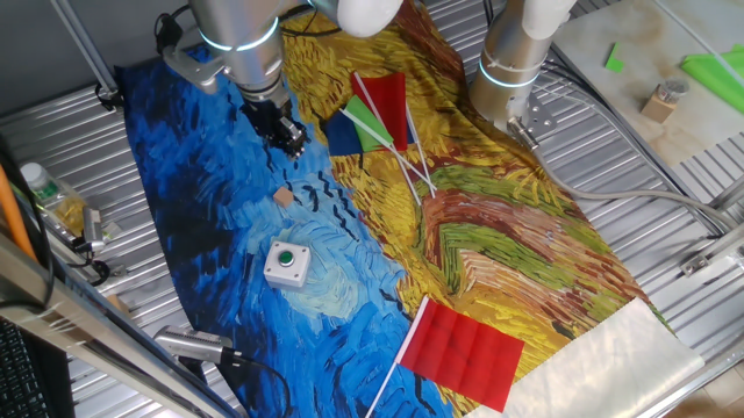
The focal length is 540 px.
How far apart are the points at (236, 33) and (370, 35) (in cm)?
16.0
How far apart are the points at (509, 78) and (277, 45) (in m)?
0.540
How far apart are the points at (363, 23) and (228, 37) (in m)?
0.167
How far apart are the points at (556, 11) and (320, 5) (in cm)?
48.9
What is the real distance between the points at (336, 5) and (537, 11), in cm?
44.8
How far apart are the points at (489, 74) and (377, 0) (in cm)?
54.6
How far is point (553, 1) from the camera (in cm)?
89.1
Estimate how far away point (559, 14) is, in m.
0.935
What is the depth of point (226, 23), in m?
0.625
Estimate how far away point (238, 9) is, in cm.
61.2
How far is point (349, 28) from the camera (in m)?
0.616
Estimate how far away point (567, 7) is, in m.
0.931
